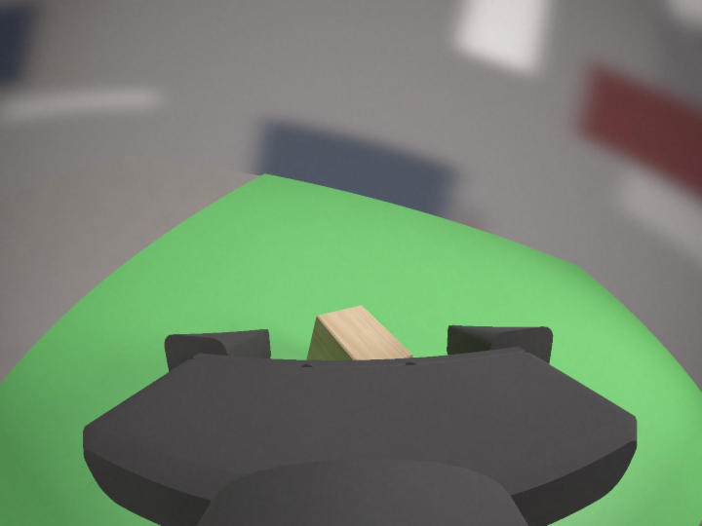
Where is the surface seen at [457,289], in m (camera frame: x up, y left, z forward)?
(-0.034, -0.136, 0.342)

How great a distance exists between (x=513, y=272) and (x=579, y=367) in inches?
9.95

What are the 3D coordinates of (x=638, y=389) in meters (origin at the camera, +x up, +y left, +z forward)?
(-0.173, -0.394, 0.213)

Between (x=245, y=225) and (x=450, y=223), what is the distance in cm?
49.4

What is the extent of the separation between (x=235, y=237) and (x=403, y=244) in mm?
250

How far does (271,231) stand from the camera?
1.169 feet

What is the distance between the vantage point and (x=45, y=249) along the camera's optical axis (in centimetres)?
127.9

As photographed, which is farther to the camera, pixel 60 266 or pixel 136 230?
pixel 136 230

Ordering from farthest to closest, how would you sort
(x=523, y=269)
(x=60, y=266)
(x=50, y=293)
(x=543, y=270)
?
(x=60, y=266), (x=50, y=293), (x=543, y=270), (x=523, y=269)

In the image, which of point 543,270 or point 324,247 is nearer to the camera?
point 324,247

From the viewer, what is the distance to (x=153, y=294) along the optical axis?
0.629ft

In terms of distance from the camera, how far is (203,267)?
0.807ft

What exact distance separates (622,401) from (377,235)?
42.7 cm

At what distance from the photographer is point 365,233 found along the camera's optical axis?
17.13 inches

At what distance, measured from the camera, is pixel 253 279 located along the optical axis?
0.253 metres

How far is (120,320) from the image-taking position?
0.156 meters

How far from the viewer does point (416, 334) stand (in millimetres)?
241
